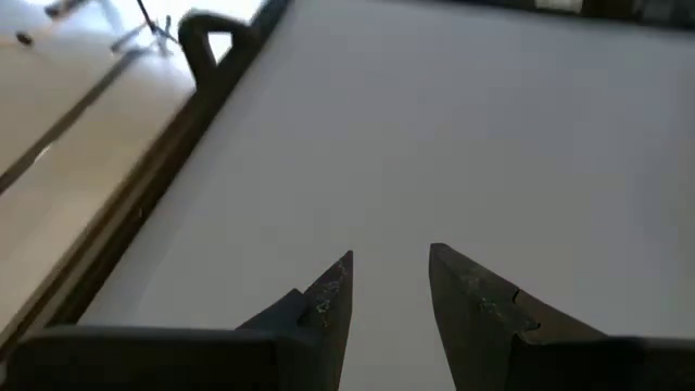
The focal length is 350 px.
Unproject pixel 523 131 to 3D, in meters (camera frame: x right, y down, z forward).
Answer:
(0.145, -0.056, 0.293)

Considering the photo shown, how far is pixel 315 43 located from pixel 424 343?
30.6 centimetres

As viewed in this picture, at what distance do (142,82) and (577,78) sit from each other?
1.87 m

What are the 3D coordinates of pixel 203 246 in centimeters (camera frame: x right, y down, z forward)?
(-9.7, 3.1, 23.1)

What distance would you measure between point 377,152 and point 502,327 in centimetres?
22.6

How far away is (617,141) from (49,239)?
5.076ft

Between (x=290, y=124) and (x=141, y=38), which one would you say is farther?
(x=141, y=38)

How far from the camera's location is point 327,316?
65 mm

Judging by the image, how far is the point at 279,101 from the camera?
1.030 ft

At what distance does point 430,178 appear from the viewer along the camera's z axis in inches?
10.42

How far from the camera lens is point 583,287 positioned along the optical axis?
217 millimetres

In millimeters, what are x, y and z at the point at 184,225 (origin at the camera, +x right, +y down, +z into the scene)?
(-114, 18, 241)

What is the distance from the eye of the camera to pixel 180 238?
0.23m

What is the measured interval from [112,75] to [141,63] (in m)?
0.15

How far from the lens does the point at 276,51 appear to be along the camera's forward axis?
0.36m

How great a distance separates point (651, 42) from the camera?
1.206 ft

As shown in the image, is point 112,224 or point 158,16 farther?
point 158,16

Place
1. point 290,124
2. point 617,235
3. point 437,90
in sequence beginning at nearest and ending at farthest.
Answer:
point 617,235 → point 290,124 → point 437,90

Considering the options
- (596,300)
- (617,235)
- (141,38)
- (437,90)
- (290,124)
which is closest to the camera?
(596,300)

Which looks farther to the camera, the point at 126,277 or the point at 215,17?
the point at 215,17

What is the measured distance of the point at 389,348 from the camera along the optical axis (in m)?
0.20

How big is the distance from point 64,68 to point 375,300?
2231 millimetres

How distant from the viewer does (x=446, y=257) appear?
9.2 centimetres
